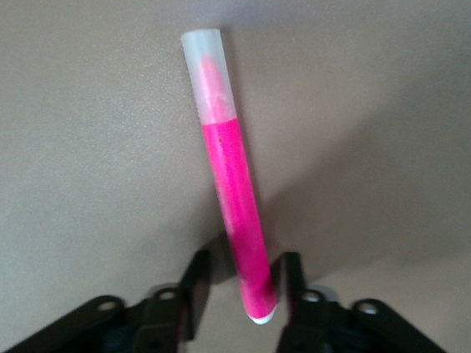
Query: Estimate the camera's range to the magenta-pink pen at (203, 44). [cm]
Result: Estimated at 12.1 cm.
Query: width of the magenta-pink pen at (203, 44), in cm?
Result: Roughly 1.4 cm.
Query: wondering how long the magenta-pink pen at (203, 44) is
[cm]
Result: Maybe 13.0 cm.
